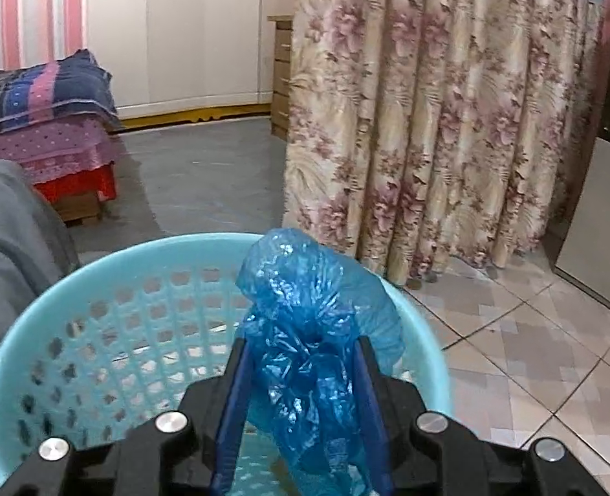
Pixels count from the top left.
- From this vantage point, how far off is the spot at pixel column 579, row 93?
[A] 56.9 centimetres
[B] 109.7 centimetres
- B
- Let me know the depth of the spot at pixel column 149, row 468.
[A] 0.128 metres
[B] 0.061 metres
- B
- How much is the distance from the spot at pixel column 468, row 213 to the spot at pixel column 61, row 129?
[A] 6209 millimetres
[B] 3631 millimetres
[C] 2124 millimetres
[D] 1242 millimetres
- D
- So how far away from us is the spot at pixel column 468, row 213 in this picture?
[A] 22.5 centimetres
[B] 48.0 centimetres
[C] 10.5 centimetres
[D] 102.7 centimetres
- D
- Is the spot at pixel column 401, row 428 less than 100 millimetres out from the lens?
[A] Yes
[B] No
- A
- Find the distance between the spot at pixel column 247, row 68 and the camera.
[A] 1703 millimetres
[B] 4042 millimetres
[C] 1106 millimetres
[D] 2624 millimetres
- D
